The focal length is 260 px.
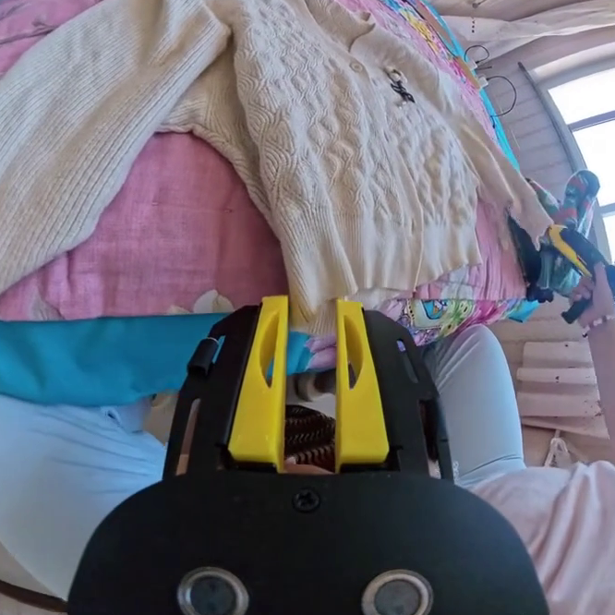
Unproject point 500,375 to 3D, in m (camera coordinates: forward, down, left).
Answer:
(0.450, 0.148, -0.408)

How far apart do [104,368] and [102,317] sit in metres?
0.040

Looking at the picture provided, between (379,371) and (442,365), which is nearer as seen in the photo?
(379,371)

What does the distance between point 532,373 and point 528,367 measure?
0.064m

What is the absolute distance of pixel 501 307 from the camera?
594 millimetres

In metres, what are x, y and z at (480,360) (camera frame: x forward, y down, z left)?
(0.479, 0.118, -0.371)

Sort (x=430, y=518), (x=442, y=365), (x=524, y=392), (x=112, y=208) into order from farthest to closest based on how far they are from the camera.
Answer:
(x=524, y=392) > (x=442, y=365) > (x=112, y=208) > (x=430, y=518)

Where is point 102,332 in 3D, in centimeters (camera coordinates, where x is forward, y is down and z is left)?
(15.4, 2.0, 14.9)

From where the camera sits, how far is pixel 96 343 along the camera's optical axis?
15.3cm

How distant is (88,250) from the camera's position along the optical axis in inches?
5.46

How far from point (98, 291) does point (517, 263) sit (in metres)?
0.940

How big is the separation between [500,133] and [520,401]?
5.989 feet

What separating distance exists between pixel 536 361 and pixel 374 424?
2.203 metres

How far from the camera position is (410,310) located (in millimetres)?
324

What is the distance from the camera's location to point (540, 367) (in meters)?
1.425

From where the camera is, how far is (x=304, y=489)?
5.0cm

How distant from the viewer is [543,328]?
1.442 metres

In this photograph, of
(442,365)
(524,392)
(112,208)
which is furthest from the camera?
(524,392)

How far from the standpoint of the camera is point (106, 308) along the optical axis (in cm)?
15.2

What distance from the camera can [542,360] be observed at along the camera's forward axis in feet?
4.644

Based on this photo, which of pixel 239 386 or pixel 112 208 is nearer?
pixel 239 386

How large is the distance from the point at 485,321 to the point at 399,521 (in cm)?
70.9
